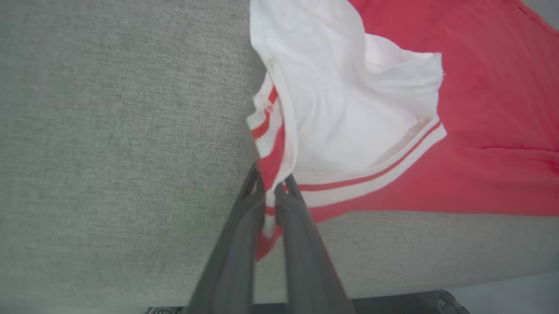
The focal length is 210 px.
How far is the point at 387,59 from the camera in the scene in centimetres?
13.9

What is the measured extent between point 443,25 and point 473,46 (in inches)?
1.46

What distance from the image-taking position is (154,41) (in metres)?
0.122

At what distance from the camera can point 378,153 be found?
140 mm

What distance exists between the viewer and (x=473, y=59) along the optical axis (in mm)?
188

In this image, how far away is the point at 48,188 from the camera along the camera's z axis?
0.341 feet

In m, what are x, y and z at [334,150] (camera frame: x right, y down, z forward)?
(0.034, 0.001, 0.130)

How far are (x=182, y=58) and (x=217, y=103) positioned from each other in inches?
1.29

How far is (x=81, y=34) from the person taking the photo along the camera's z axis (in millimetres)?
112

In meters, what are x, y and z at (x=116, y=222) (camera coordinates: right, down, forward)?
(-0.087, 0.040, 0.113)

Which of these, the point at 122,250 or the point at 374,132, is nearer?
the point at 122,250

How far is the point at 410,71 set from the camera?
131 millimetres

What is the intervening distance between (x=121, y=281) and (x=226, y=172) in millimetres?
83

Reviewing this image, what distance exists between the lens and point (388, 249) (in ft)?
0.533

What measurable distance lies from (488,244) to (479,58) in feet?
0.573

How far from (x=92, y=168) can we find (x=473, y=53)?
1.001ft

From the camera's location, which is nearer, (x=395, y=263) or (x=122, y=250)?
(x=122, y=250)

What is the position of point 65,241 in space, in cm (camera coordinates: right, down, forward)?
(-11.1, 4.8, 10.6)

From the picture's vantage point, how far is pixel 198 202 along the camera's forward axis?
0.124m

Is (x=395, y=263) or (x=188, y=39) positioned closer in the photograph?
(x=188, y=39)

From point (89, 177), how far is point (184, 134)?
53mm
